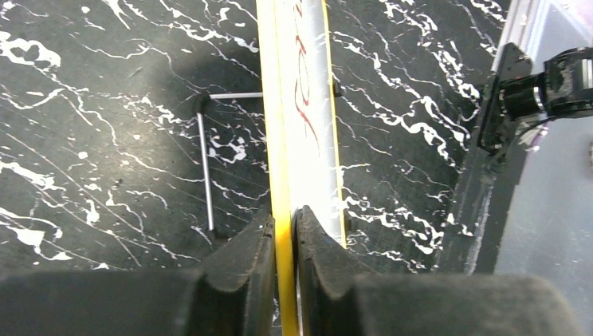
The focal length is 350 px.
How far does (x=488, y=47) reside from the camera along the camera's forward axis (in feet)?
1.853

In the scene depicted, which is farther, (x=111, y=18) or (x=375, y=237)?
(x=375, y=237)

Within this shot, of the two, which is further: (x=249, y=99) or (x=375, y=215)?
(x=375, y=215)

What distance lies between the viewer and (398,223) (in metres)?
0.459

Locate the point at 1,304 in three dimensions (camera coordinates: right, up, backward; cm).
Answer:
(-2.7, -1.3, -3.1)

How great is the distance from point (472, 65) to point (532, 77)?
0.279ft

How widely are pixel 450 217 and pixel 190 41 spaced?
1.367ft

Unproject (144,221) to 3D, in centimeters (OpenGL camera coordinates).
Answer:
(-14.5, -5.1, -32.5)

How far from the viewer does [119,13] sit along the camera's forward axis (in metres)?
0.327

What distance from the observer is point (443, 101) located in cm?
51.1

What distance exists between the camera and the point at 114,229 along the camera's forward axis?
1.030ft

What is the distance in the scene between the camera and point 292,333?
4.78 inches

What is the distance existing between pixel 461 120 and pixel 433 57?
10.4cm

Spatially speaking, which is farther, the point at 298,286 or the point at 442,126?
the point at 442,126

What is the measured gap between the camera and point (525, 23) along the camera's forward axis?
2.010ft

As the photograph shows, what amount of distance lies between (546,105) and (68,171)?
611mm

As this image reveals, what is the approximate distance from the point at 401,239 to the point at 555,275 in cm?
36.1

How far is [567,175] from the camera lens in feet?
2.106

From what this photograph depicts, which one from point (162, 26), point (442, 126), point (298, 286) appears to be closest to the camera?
point (298, 286)

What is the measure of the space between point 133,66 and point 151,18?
0.054 m

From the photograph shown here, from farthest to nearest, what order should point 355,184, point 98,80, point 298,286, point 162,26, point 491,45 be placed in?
point 491,45 > point 355,184 > point 162,26 > point 98,80 > point 298,286

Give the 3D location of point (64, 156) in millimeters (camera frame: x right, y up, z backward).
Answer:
(-206, 11, -300)

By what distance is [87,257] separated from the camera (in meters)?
0.303
